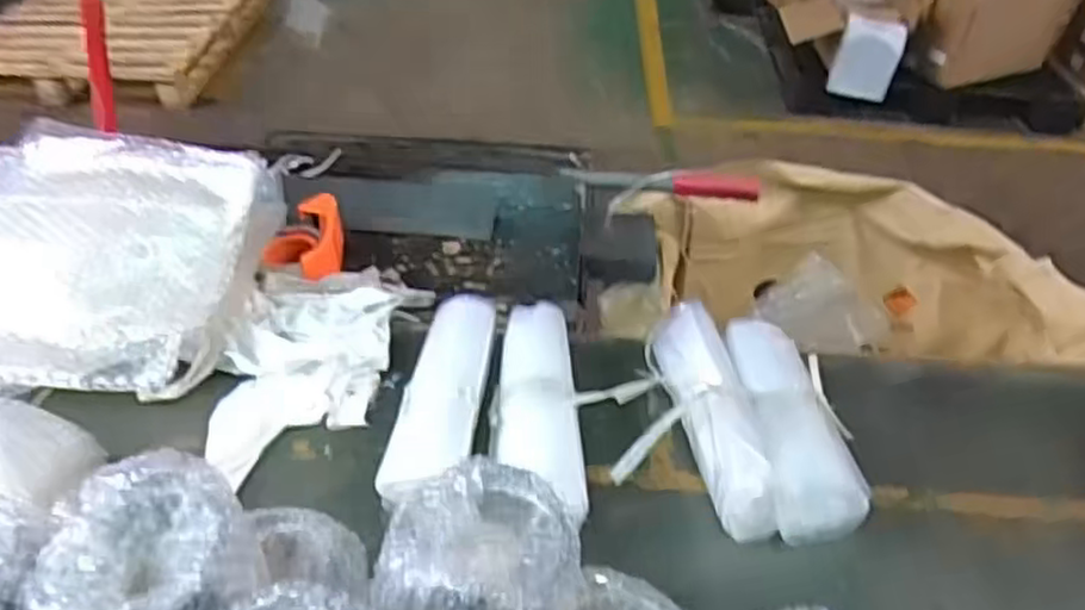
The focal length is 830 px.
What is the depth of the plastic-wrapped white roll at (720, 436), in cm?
77.1
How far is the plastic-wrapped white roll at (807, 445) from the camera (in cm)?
78.0
